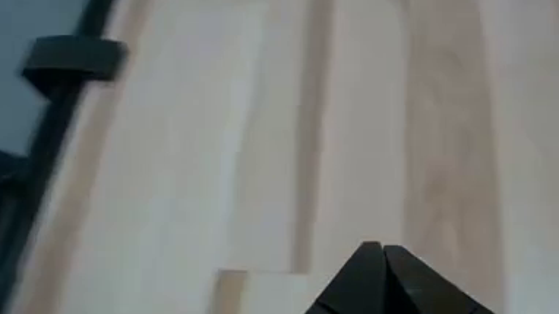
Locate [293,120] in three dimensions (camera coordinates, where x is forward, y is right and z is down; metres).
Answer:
(0.262, 0.008, -0.020)

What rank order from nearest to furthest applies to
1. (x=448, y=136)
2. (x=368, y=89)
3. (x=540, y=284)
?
1. (x=540, y=284)
2. (x=448, y=136)
3. (x=368, y=89)

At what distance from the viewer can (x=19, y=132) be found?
0.29m

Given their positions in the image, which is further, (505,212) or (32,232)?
(32,232)

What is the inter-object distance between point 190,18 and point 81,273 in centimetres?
16.5

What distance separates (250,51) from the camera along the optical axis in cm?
29.1

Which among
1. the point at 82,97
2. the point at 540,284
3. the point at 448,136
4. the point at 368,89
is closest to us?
the point at 540,284

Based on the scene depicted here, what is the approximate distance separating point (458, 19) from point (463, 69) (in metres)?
0.04

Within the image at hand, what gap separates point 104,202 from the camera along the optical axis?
10.14 inches

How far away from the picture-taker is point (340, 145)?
25.0cm

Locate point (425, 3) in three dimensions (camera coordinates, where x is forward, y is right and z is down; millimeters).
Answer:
(287, 89, -93)

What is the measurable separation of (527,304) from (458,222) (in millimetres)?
47

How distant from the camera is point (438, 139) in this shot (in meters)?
0.24

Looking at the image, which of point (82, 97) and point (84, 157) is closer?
point (84, 157)

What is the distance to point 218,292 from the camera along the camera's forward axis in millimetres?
223

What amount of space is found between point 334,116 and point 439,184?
0.223ft

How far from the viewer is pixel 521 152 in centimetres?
22.9

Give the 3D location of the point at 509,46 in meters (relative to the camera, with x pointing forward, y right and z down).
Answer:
(0.262, 0.132, -0.064)

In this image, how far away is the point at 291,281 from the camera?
0.721 ft

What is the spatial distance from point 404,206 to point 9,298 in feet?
0.64

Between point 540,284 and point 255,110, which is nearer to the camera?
point 540,284

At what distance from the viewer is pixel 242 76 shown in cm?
28.3

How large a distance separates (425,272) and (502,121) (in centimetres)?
18.5
